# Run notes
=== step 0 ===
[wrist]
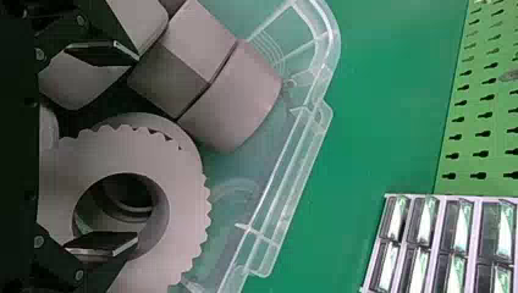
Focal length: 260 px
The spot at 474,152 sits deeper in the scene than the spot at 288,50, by 286mm.
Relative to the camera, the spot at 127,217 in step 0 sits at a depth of 197mm.
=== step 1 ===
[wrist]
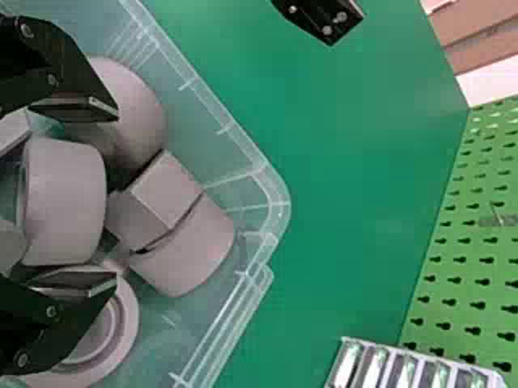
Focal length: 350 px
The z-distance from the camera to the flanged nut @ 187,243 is 309mm.
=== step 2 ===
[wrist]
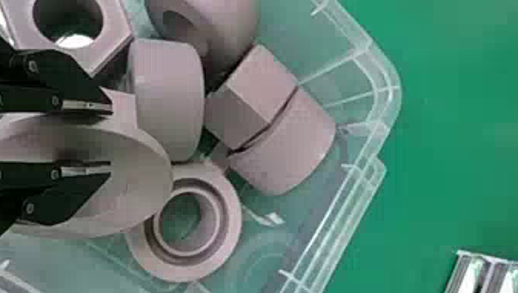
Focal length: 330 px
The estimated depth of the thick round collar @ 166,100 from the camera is 235mm.
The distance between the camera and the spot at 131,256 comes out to 301mm.
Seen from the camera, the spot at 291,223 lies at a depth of 261mm.
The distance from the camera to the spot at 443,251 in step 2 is 478mm.
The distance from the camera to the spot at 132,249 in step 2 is 256mm.
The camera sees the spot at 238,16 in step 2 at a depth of 264mm.
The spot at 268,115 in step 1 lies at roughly 525mm from the camera.
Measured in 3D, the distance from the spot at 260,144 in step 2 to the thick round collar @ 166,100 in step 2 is 85mm.
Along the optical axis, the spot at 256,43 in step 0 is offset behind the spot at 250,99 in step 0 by 49mm.
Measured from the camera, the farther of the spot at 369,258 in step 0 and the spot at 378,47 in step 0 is the spot at 378,47 in step 0.
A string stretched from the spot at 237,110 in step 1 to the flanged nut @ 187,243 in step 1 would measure 247mm.
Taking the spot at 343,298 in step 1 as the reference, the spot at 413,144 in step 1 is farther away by 210mm.
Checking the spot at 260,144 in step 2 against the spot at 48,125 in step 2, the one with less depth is the spot at 48,125 in step 2.
